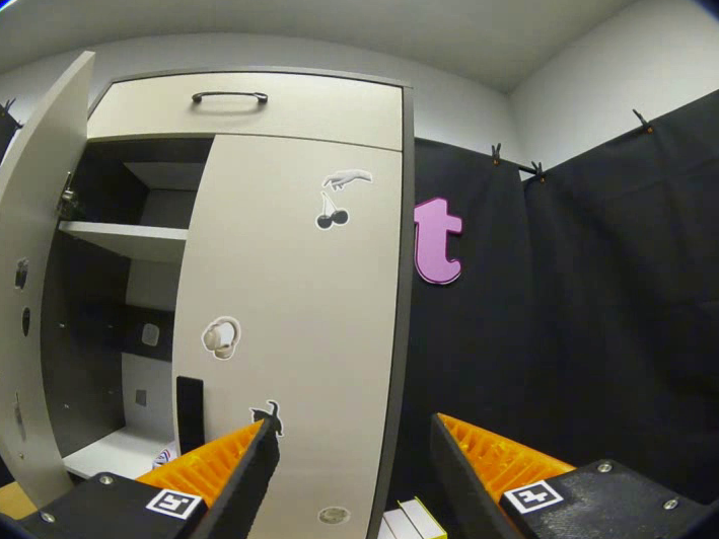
the shelf near (x=128, y=239) depth value: 16.2 in
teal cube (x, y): teal cube not visible
camera range to point (x=580, y=325): 28.2 in
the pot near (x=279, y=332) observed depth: pot not visible
